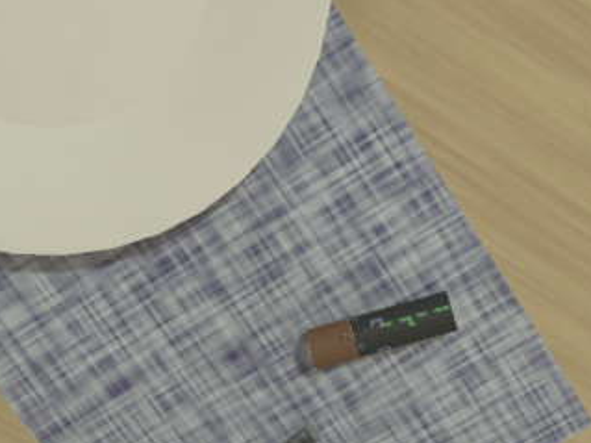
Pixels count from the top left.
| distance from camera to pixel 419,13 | 41 cm |
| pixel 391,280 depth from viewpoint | 44 cm |
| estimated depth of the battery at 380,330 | 43 cm |
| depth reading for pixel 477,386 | 46 cm |
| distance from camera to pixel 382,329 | 43 cm |
